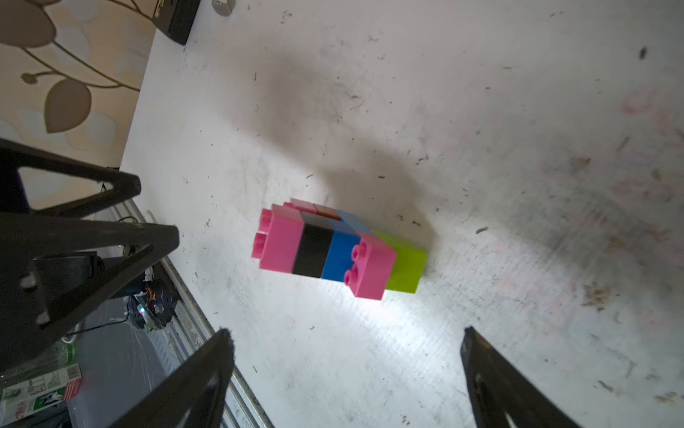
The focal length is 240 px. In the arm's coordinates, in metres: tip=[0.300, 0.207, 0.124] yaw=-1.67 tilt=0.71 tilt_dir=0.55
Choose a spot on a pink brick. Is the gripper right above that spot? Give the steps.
Pink brick: pixel (374, 256)
Where the gripper would land: (409, 290)
Error right in the picture ≈ -0.009 m
Error up in the picture ≈ 0.028 m
Picture right, in the arm's axes = (cos(yaw), sin(yaw)) = (cos(-1.67), sin(-1.67)) = (-0.099, -0.995)
Picture up, in the arm's axes = (-sin(yaw), cos(yaw)) = (0.995, -0.099)
Move = error right × picture right + error up × picture up = -0.009 × (-0.099, -0.995) + 0.028 × (0.995, -0.099) = (0.029, 0.006) m
Goal = tip + move = (0.300, 0.207) + (0.029, 0.006) = (0.329, 0.213) m
Distance to move = √(0.029² + 0.006²) = 0.030 m
Lined up (within 0.02 m)? 0.030 ≥ 0.02, so no
